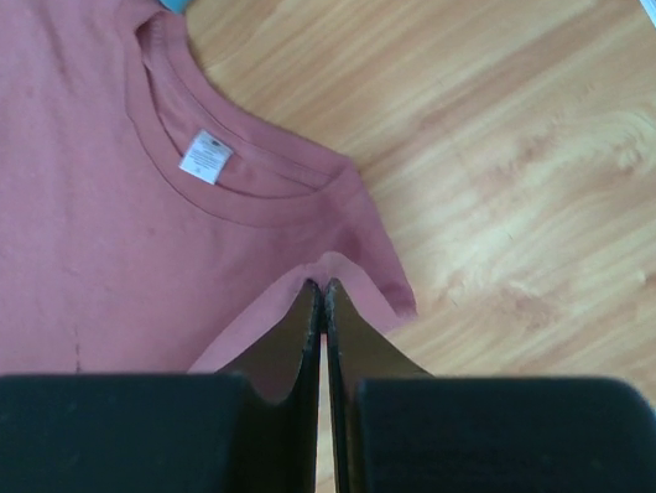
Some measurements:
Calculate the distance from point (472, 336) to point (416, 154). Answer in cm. approx. 13.5 cm
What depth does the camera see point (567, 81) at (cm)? approx. 29.9 cm
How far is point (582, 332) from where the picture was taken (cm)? approx. 33.3 cm
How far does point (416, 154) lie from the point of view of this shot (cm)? approx. 31.9 cm
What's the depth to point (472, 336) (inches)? approx. 13.5 in
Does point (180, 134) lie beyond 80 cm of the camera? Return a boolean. false
